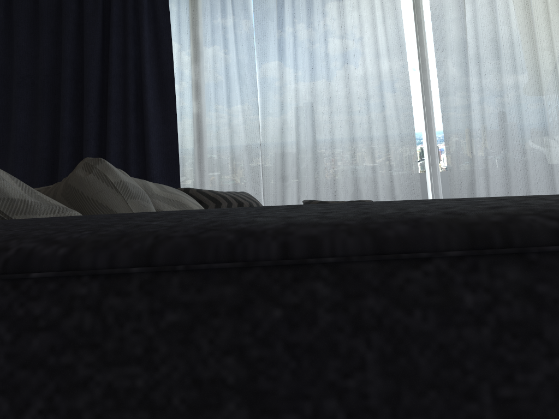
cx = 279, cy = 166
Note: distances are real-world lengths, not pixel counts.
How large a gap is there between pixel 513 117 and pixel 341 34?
4.40ft

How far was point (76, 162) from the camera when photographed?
3.61m

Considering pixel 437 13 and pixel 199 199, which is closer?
pixel 199 199

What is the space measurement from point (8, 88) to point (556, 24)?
160 inches

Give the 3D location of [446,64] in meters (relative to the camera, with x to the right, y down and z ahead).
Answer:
(1.18, -0.72, 3.41)

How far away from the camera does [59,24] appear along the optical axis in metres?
3.75

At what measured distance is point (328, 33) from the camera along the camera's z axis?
359 centimetres

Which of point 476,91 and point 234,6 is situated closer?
point 476,91

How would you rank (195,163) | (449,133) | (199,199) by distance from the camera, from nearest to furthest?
(199,199)
(449,133)
(195,163)

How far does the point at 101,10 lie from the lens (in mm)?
3682

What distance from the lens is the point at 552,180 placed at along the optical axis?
10.5 feet

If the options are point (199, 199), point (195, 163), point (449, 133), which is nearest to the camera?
point (199, 199)

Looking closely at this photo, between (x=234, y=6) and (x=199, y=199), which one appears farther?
(x=234, y=6)

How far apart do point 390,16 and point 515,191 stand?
1.53 meters

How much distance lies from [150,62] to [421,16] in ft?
6.77

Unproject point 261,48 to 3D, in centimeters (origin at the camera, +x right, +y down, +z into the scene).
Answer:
(-13, -89, 361)

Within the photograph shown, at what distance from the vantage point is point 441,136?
357 cm

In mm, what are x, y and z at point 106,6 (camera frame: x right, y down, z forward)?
(-1350, -1244, 3755)

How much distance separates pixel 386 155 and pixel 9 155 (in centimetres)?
280

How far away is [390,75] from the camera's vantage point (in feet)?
11.4

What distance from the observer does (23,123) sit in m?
3.63

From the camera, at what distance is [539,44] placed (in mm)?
3413

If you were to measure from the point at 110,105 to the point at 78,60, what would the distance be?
499 millimetres
